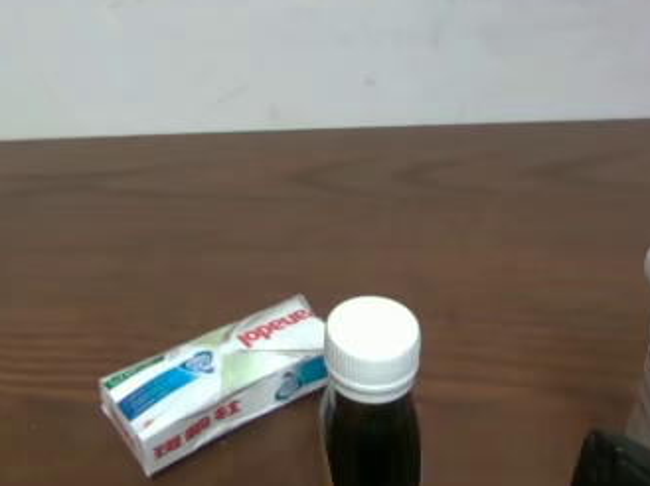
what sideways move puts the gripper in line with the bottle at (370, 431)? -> Something like 37 millimeters to the right.
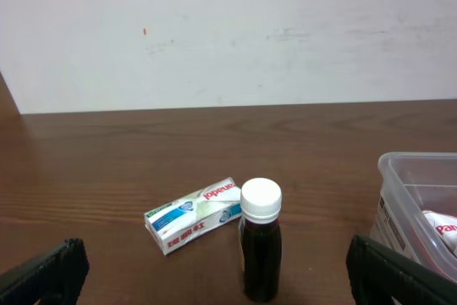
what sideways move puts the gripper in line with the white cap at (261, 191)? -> Something like 37 millimeters to the right.
